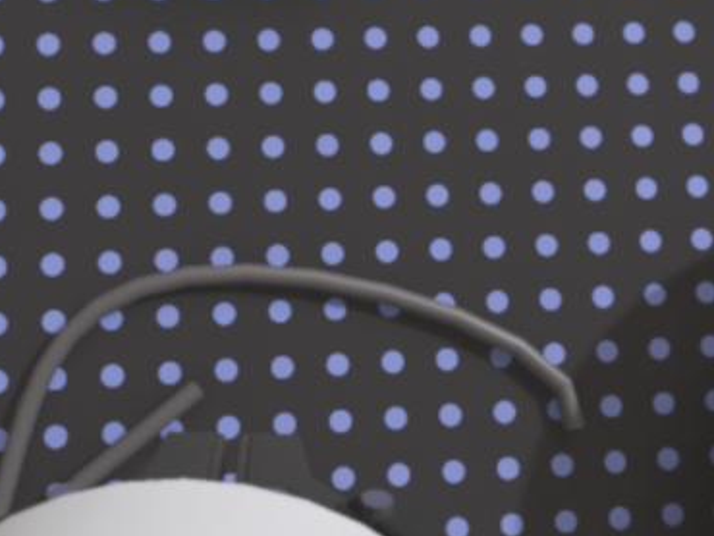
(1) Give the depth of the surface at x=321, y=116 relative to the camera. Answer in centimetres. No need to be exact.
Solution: The camera sees the surface at x=321, y=116 at a depth of 18 cm.
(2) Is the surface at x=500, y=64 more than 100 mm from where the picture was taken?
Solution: Yes
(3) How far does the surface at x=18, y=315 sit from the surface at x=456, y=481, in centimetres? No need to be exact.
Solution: Between the surface at x=456, y=481 and the surface at x=18, y=315, the distance is 11 cm.
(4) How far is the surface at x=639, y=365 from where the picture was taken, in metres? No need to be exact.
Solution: The range from the camera to the surface at x=639, y=365 is 0.20 m.
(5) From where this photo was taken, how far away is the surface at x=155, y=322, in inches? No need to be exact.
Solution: The surface at x=155, y=322 sits 7 in from the camera.
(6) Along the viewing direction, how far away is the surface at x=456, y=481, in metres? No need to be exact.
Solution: The range from the camera to the surface at x=456, y=481 is 0.19 m.
